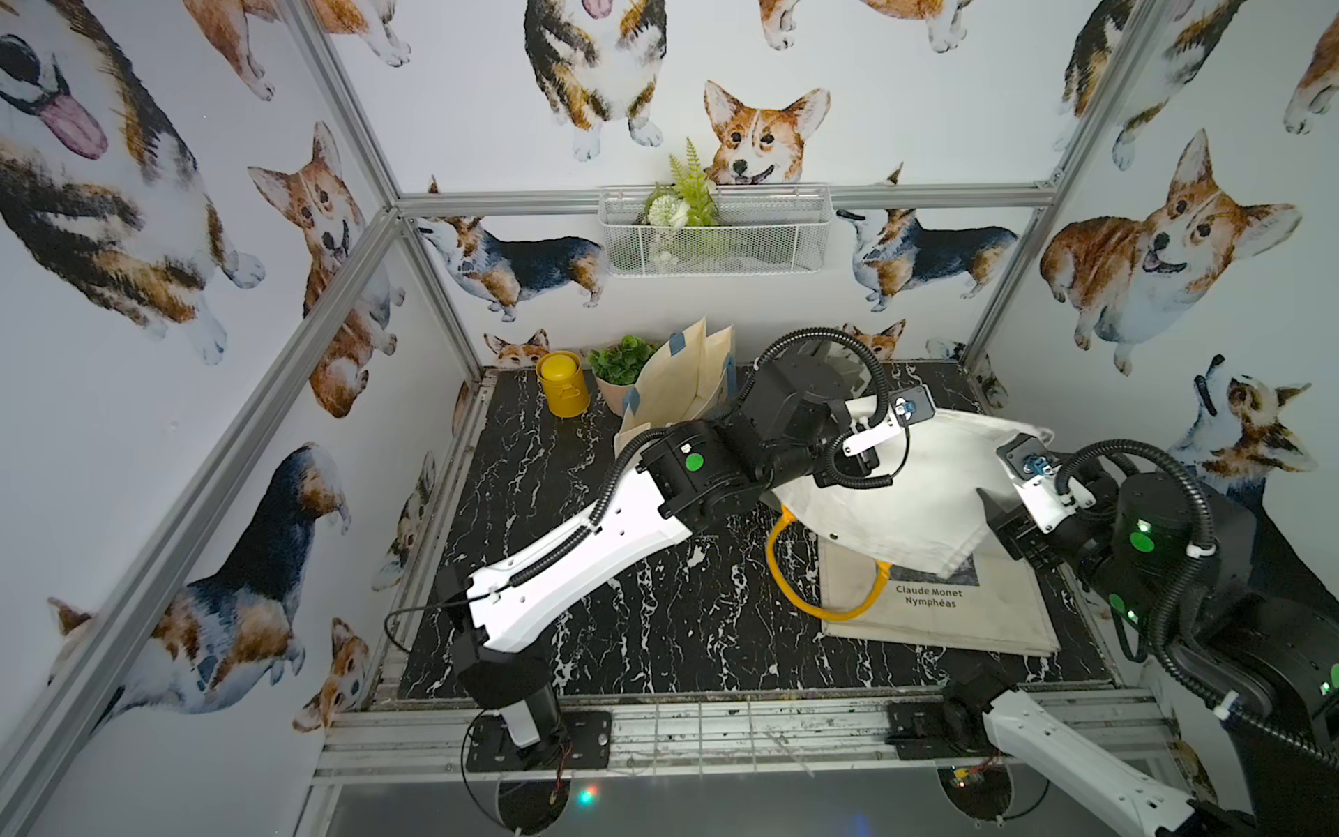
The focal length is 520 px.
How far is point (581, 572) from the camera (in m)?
0.41
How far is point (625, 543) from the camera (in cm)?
40.8
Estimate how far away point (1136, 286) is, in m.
0.82
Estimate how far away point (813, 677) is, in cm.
81.1
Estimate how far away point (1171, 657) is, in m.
0.36
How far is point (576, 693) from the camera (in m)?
0.80
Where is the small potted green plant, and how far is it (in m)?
(616, 369), 1.045 m
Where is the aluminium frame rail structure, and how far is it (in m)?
(810, 747), 0.754 m
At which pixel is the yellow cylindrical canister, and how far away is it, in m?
(565, 389), 1.081 m
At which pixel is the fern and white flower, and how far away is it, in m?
(674, 207), 0.840 m
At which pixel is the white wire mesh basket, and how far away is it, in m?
(757, 231), 0.863 m
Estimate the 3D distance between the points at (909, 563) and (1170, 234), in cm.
62.0
